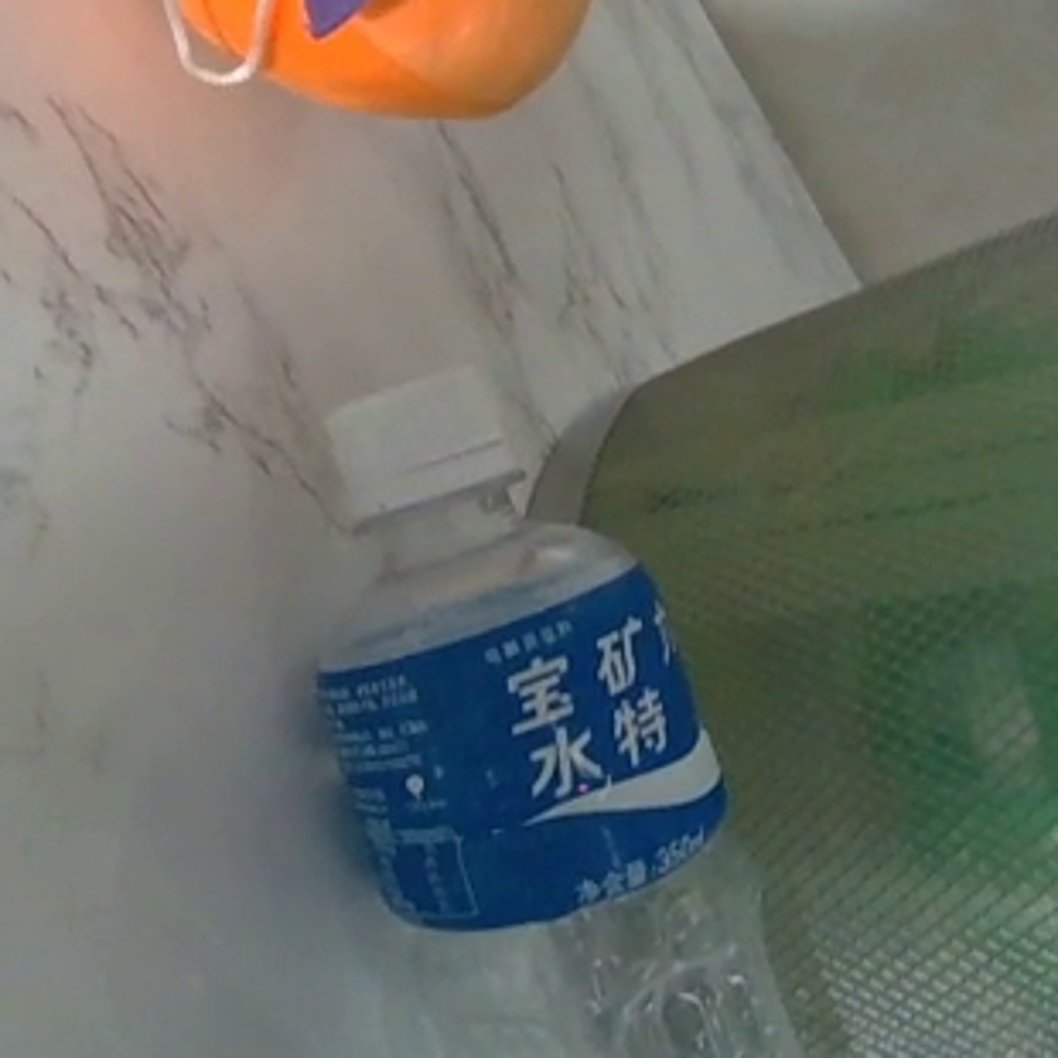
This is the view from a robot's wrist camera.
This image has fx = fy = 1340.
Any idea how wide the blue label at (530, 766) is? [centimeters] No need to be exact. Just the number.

6

